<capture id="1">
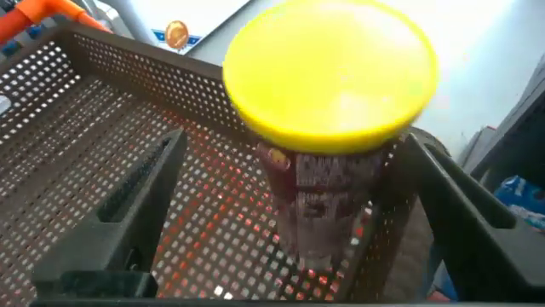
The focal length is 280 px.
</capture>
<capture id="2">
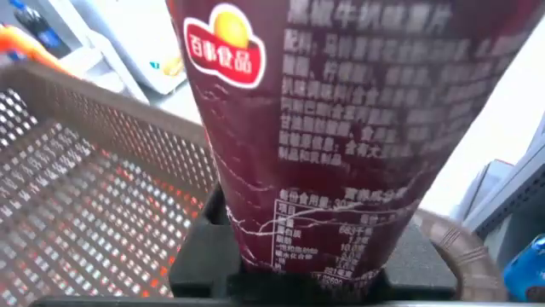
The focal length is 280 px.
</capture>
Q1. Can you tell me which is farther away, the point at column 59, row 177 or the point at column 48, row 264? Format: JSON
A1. {"result": "point at column 59, row 177"}

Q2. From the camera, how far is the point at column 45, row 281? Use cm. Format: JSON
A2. {"result_cm": 24.9}

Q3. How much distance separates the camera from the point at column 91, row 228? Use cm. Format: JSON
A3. {"result_cm": 27.6}

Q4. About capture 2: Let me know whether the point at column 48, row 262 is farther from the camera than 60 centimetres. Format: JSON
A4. {"result": false}

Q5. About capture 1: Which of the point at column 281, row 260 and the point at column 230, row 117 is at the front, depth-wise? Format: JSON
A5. {"result": "point at column 281, row 260"}

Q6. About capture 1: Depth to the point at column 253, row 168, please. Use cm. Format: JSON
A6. {"result_cm": 31.4}

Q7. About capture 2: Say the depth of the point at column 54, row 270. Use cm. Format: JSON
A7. {"result_cm": 25.5}

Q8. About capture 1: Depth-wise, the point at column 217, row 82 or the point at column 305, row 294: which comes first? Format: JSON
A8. {"result": "point at column 305, row 294"}

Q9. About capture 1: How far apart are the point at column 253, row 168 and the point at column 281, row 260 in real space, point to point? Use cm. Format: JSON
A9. {"result_cm": 10.5}

